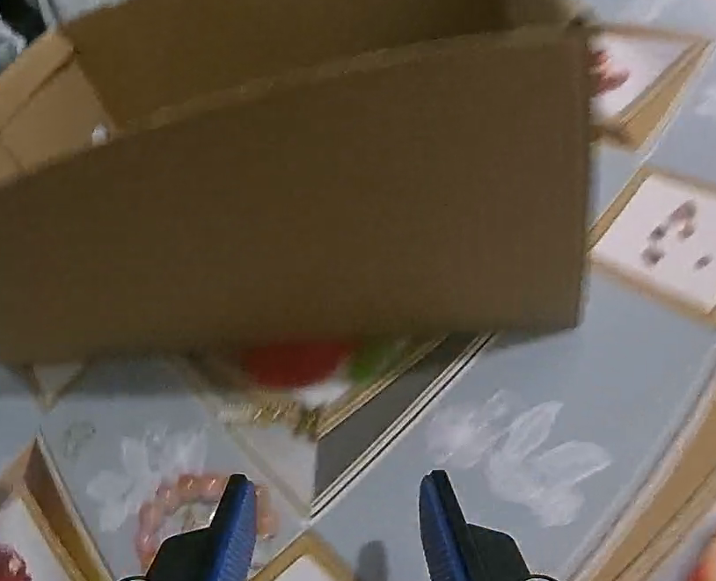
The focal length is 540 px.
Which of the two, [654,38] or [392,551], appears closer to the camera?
[392,551]

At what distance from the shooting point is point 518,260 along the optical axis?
0.155 m

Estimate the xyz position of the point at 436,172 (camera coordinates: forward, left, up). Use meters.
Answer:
(0.132, -0.020, 0.030)

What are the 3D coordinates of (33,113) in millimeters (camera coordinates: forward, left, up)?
(291, 205, 121)

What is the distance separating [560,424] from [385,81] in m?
0.116

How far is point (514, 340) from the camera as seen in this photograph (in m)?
0.185

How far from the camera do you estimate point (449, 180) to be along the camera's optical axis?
0.133 m

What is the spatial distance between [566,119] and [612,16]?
0.916 ft

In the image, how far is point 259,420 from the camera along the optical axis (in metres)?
0.194

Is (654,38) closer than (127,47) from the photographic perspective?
Yes

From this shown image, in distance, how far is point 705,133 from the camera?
0.213 m

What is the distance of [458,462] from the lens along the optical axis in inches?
6.40

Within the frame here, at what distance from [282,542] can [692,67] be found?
0.312 meters

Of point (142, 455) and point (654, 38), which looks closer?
point (142, 455)

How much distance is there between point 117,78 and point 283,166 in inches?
11.58

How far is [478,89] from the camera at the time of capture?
11.1 cm

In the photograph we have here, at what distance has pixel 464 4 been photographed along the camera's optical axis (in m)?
0.292

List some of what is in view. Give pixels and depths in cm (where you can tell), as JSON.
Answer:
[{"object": "gold chain", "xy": [273, 410]}, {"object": "orange beaded bracelet", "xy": [171, 507]}, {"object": "fruit-printed tablecloth", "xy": [660, 397], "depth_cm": 15.3}, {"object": "open cardboard box", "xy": [281, 204], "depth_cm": 14.5}]
